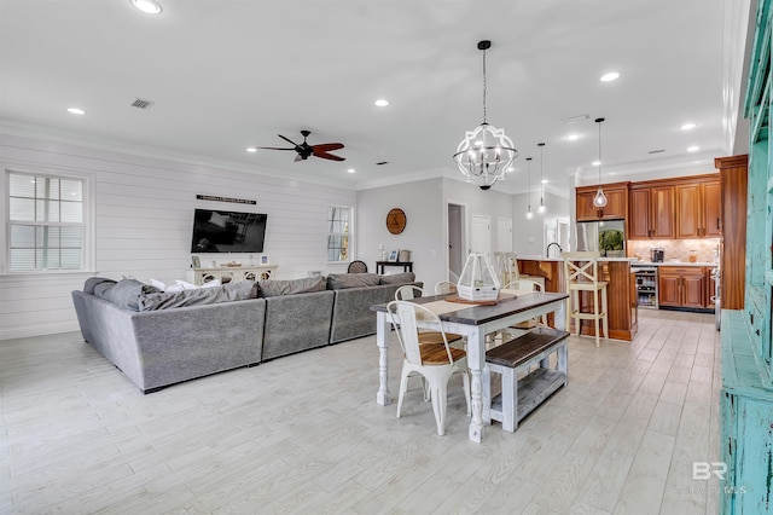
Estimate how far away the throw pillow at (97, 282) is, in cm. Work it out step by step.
Edges: (84, 292), (110, 278)
Physical size: about 33.4 cm
Apparent size = sqrt((110 - 84)^2 + (292 - 278)^2) = 30 px
Focal length: about 370 px
Depth = focal length * physical size / apparent size = 370 * 33.4 / 30 = 411.9 cm
